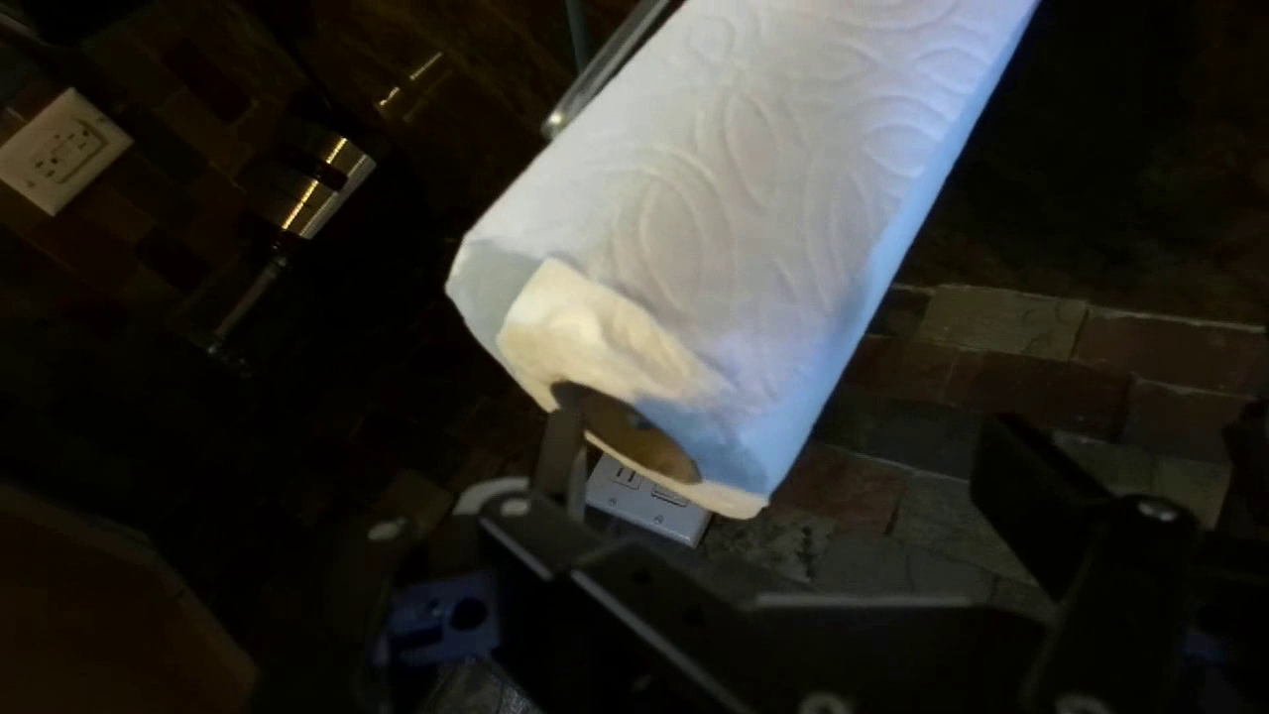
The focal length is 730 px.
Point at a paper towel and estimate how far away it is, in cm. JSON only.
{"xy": [676, 264], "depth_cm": 13.0}
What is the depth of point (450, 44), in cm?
61.9
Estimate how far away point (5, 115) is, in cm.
77.0
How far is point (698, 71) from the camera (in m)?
0.152
